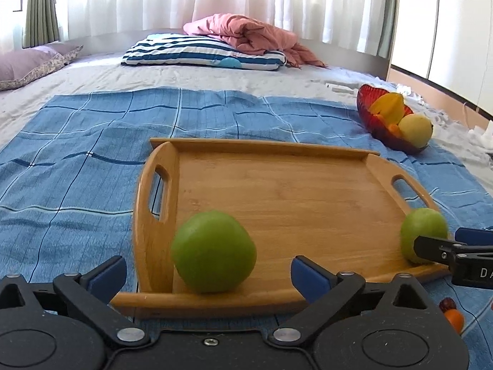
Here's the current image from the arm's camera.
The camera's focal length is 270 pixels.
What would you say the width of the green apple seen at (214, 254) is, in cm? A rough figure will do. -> Probably around 5 cm.
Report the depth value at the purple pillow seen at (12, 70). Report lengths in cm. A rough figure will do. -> Close to 82 cm.
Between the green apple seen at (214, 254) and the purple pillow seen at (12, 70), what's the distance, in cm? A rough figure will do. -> ~122 cm
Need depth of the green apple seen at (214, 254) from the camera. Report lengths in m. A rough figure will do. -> I'd estimate 0.17 m.
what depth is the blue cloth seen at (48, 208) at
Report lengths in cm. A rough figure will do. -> It's about 26 cm away.
